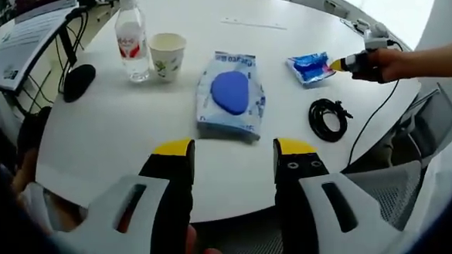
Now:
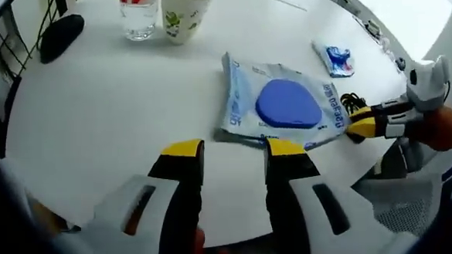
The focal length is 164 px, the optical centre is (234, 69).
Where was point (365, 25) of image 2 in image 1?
[355, 26]
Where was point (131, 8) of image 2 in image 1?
[130, 60]
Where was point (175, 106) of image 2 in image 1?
[168, 126]
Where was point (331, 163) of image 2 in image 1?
hidden
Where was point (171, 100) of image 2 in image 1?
[166, 122]
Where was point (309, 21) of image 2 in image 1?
[287, 39]
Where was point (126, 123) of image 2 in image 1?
[136, 140]
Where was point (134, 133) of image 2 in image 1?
[142, 145]
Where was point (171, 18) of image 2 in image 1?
[159, 64]
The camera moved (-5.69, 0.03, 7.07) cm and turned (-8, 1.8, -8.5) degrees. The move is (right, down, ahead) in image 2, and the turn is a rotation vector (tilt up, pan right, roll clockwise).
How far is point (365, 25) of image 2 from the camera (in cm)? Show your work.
In image 1: (355, 26)
Lens distortion: too large to triangulate
Depth by eye ≈ 124.4 cm
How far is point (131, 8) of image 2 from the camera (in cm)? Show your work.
In image 1: (130, 60)
Lens distortion: too large to triangulate
Depth by eye ≈ 16.5 cm
